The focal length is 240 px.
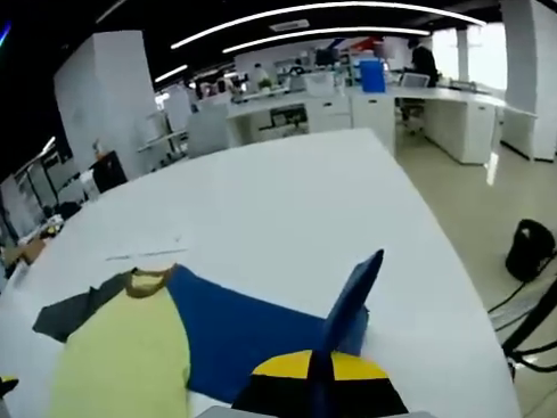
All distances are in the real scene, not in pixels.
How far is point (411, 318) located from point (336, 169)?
0.423 meters

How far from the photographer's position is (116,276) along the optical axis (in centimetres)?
41.6

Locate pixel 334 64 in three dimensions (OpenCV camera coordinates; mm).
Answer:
(1205, -3626, 5095)

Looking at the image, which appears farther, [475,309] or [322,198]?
[322,198]

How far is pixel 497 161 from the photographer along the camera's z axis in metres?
1.980

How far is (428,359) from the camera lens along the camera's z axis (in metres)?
0.169

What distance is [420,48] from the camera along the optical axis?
301.8cm

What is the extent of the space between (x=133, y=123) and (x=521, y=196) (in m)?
4.269

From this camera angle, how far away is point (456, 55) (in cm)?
322.3

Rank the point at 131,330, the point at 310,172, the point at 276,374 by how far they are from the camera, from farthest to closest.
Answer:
the point at 310,172 → the point at 131,330 → the point at 276,374

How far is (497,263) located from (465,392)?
53.87 inches

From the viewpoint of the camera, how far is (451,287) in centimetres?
22.8

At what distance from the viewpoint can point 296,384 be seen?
68mm

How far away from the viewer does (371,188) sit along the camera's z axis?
0.464 meters

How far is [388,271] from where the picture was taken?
281mm

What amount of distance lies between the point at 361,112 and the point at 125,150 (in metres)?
2.596

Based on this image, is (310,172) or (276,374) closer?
(276,374)

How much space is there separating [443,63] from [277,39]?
158.13 inches

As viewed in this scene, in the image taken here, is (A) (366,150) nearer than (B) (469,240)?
Yes

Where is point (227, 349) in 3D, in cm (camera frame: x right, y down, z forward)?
(-6.4, 15.6, 23.8)

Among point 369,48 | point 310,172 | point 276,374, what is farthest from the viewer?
point 369,48

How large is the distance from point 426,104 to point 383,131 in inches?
48.28

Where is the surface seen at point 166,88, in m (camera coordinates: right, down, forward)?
(-3.025, -3.228, 5.335)
